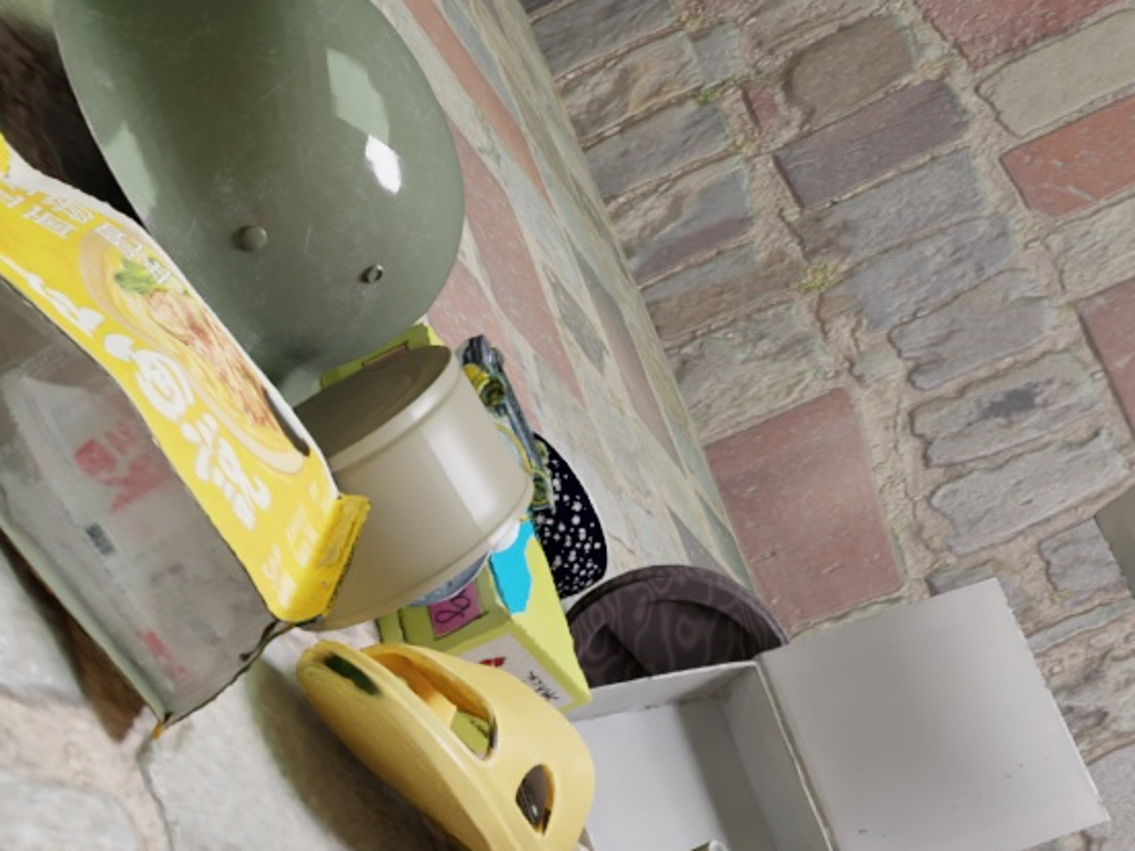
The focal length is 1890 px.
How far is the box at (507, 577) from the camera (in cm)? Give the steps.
Edge pixels: (426, 320), (502, 670)
Physical span ≈ 20.5 cm
Apparent span = √((502 - 426)² + (670 - 320)²) = 358 px
Depth = focal length × physical span / apparent span = 1890 × 20.5 / 358 = 108.2 cm
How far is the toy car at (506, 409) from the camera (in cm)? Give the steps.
Edge pixels: (471, 337), (550, 507)
Physical span ≈ 10.4 cm
Apparent span = √((550 - 471)² + (507 - 337)²) = 187 px
Depth = focal length × physical span / apparent span = 1890 × 10.4 / 187 = 105.1 cm
